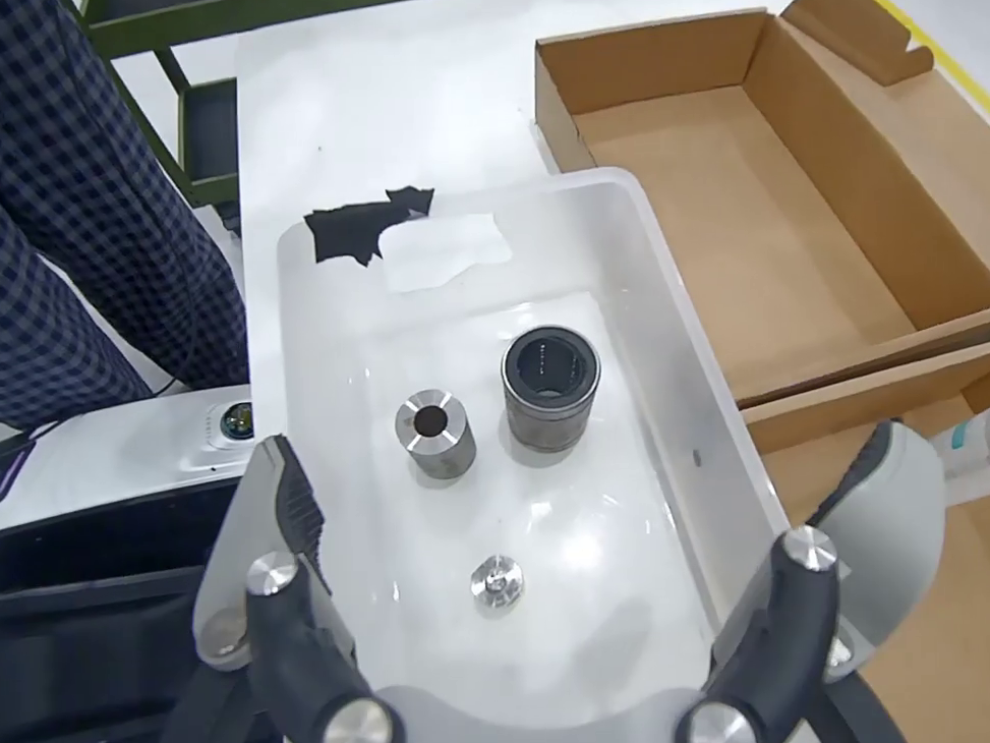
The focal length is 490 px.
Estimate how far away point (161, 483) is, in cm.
51.2
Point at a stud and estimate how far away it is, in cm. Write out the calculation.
Pixel: (496, 582)
Edges: (483, 604), (512, 560)
Apparent size = √((512 - 483)² + (604 - 560)²) = 53 px
True size ≈ 2.7 cm
Depth = focal length × true size / apparent size = 490 × 2.7 / 53 = 25.0 cm
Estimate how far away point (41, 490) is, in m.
0.496
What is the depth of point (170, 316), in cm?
73.6
